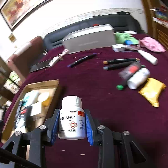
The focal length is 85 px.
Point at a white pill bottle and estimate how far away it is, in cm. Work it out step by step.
Pixel: (72, 109)
Endpoints: (59, 117), (85, 117)
Apparent size = 85 - 59 = 26 px
Real size ≈ 3.0 cm
Depth = focal length * real size / apparent size = 85 * 3.0 / 26 = 9.8 cm
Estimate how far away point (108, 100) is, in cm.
21.1
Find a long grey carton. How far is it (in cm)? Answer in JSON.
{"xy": [89, 40], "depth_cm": 36.9}
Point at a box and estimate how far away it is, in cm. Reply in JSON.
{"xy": [42, 84], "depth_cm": 33.0}
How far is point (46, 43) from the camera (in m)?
1.419
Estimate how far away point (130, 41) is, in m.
0.315
